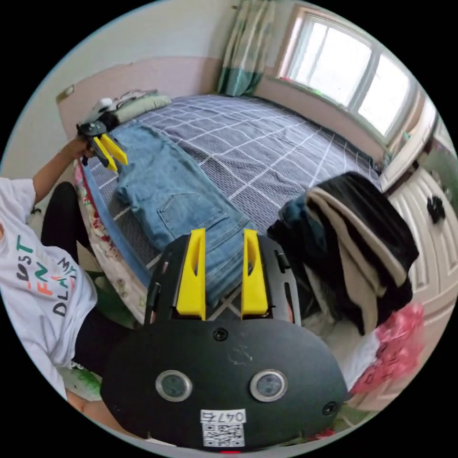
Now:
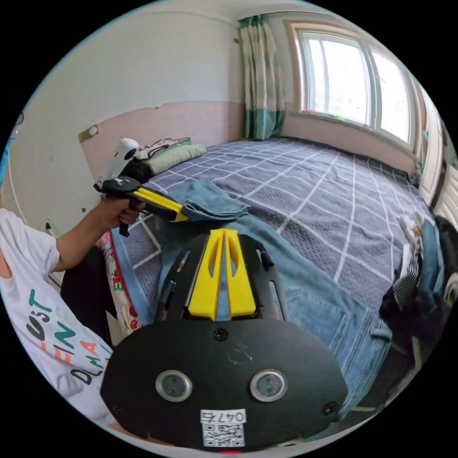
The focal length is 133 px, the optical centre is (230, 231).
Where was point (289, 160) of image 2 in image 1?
[244, 116]
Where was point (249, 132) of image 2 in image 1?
[221, 88]
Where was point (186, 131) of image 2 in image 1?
[156, 84]
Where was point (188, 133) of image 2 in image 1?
[158, 85]
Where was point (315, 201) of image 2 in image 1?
[244, 149]
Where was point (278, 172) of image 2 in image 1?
[225, 125]
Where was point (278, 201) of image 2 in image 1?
[211, 146]
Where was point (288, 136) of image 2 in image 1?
[260, 97]
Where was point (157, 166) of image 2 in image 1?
[123, 116]
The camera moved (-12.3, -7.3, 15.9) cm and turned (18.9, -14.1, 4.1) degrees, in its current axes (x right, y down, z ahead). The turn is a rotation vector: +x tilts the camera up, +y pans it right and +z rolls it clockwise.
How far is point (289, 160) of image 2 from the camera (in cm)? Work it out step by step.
In image 1: (244, 116)
Lens distortion: too large to triangulate
Depth by eye ≈ 71.9 cm
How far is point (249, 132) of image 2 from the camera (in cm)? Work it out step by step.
In image 1: (221, 88)
Lens distortion: too large to triangulate
Depth by eye ≈ 135.4 cm
